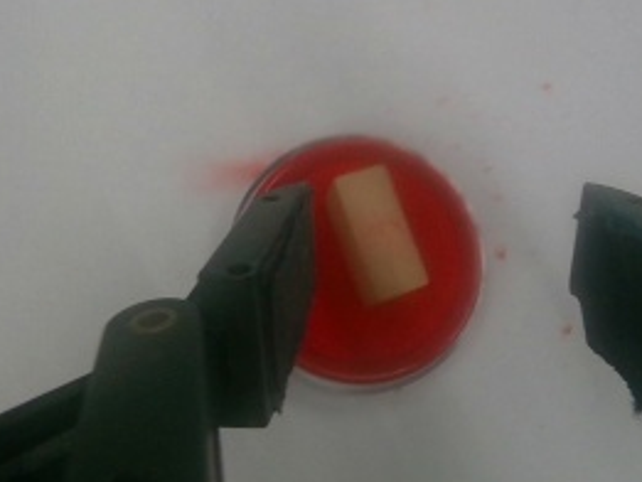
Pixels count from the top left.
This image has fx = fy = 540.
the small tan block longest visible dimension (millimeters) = 34
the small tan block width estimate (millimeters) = 17
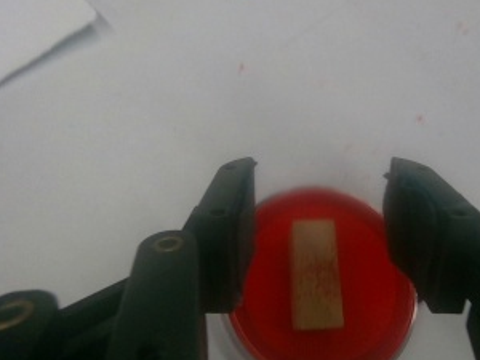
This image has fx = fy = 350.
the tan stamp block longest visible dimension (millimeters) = 35
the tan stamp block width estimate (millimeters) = 15
